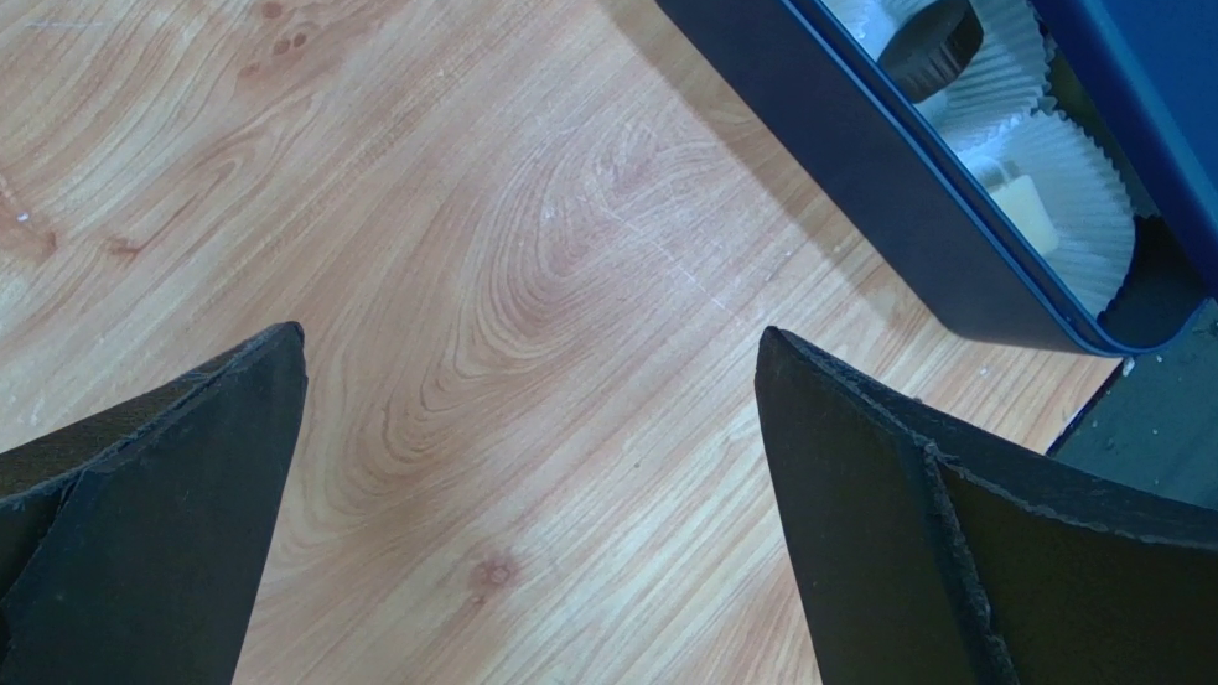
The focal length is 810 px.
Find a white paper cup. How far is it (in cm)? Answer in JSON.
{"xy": [1047, 150], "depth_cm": 25.3}
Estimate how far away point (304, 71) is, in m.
0.231
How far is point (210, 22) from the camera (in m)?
0.226
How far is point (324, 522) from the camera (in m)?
0.230
